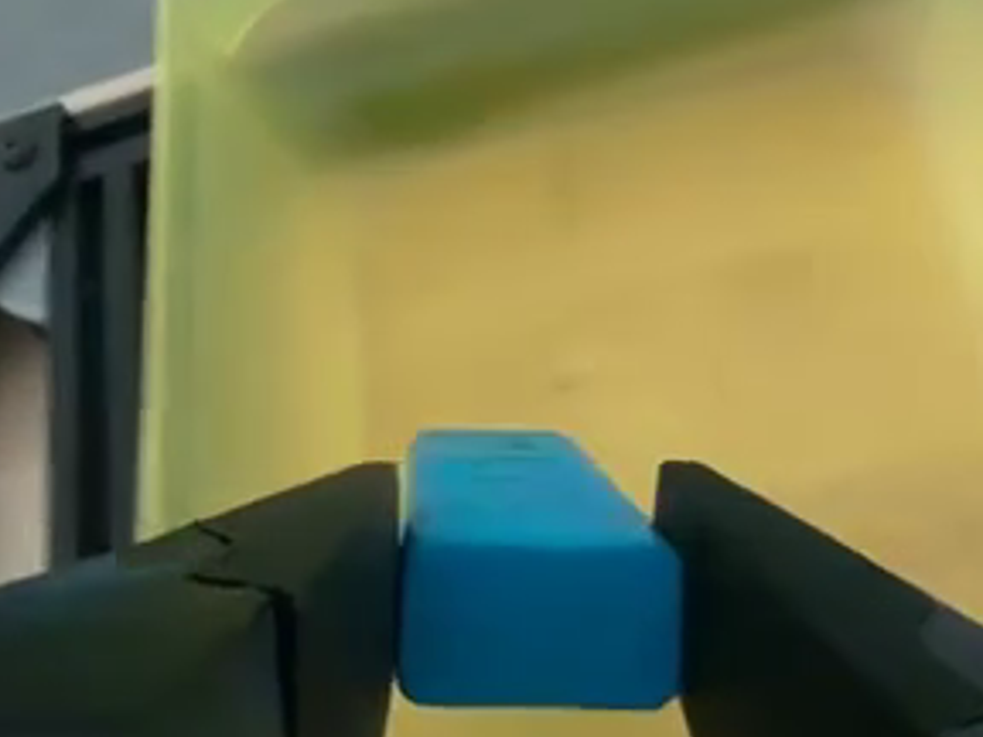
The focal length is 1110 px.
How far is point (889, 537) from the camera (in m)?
0.177
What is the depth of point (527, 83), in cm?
22.7
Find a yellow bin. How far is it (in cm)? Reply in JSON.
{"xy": [677, 158], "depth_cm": 21.8}
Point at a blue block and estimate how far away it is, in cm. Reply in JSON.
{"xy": [540, 571], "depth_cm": 8.8}
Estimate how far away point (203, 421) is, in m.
0.165
